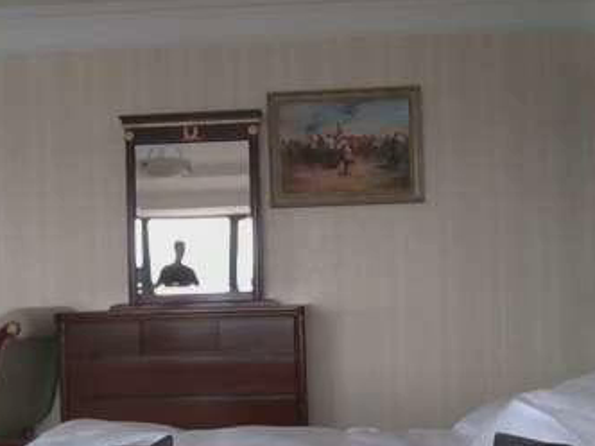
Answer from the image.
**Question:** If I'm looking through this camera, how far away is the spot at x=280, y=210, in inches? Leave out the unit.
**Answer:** 146.3

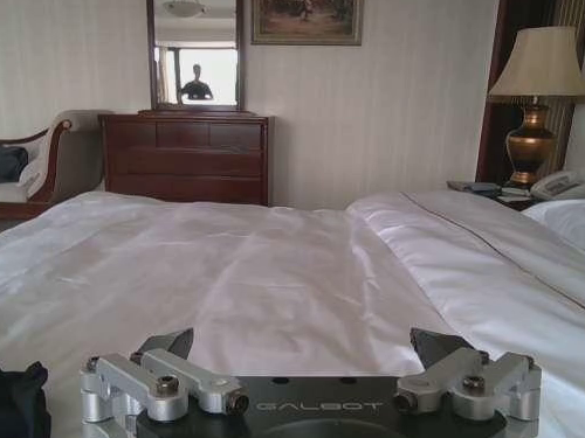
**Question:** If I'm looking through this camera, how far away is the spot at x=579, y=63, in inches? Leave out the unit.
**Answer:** 87.1

